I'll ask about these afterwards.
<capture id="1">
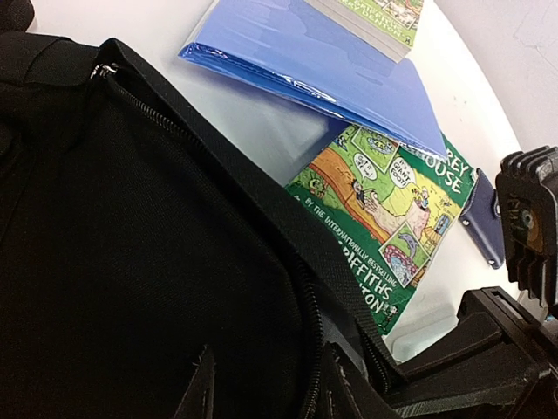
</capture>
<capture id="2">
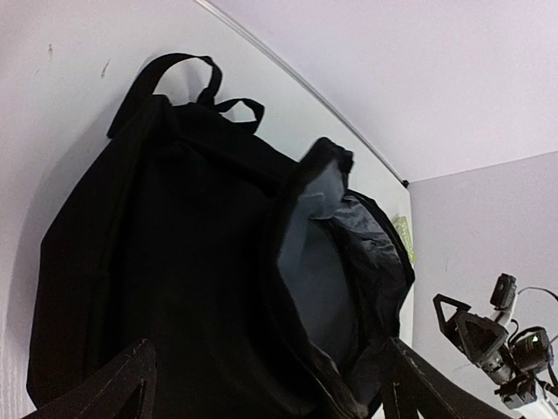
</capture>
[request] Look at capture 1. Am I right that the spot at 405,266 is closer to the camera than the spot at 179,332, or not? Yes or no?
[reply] No
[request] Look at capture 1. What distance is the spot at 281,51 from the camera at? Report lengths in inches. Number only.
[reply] 7.8
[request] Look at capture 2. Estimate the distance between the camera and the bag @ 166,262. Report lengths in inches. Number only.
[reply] 9.1
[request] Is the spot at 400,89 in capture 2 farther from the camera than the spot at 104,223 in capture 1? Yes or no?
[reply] Yes
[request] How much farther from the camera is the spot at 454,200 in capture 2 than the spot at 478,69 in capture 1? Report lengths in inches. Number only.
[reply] 19.0
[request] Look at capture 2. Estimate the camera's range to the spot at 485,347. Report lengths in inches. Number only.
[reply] 12.1
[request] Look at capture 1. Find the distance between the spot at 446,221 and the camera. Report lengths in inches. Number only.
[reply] 9.2
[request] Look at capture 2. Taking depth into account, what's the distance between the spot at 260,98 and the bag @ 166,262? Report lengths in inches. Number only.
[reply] 11.5
